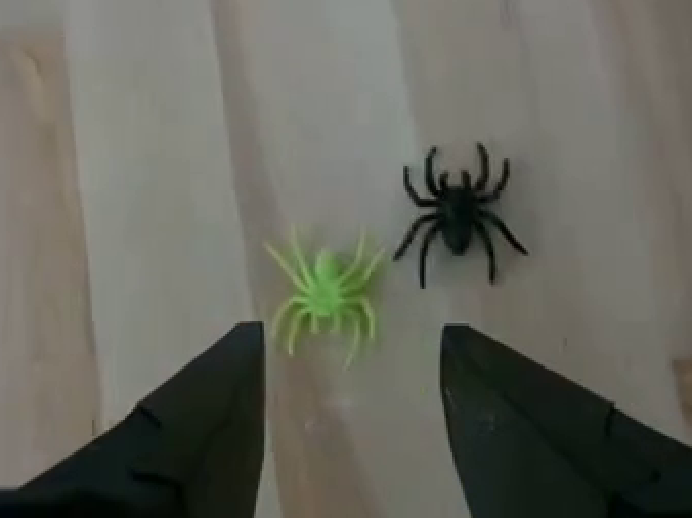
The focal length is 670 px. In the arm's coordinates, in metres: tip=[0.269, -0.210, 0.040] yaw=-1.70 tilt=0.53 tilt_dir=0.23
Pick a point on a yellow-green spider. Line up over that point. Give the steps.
Yellow-green spider: pixel (326, 291)
Spot straight below the gripper: (379, 348)
Gap right in the image ≈ -0.012 m
Gap up in the image ≈ 0.014 m
Image right, in the arm's axes = (cos(yaw), sin(yaw)) = (cos(-1.70), sin(-1.70)) = (-0.129, -0.992)
Image up, in the arm's axes = (-sin(yaw), cos(yaw)) = (0.992, -0.129)
Move = gap right × image right + gap up × image up = -0.012 × (-0.129, -0.992) + 0.014 × (0.992, -0.129) = (0.015, 0.010) m
New position = tip + move = (0.269, -0.210) + (0.015, 0.010) = (0.284, -0.200) m
Length of the move = √(0.015² + 0.010²) = 0.018 m
Lined up before moving (within 0.02 m)? 0.018 < 0.02, so yes
